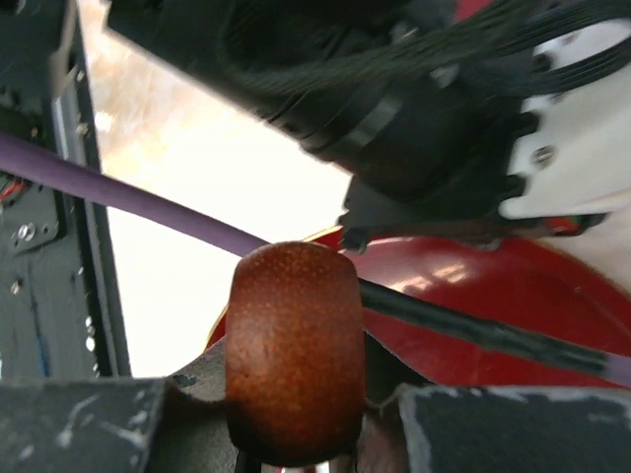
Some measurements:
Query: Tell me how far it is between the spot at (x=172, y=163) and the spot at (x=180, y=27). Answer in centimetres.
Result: 25.6 cm.
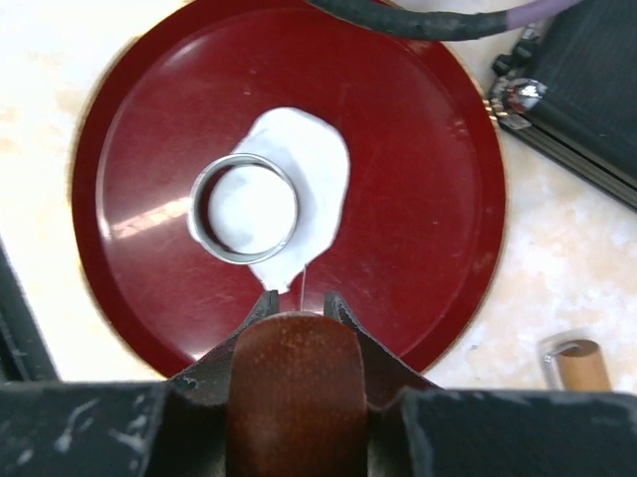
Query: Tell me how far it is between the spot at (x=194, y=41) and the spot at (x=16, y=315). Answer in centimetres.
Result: 24.0 cm.
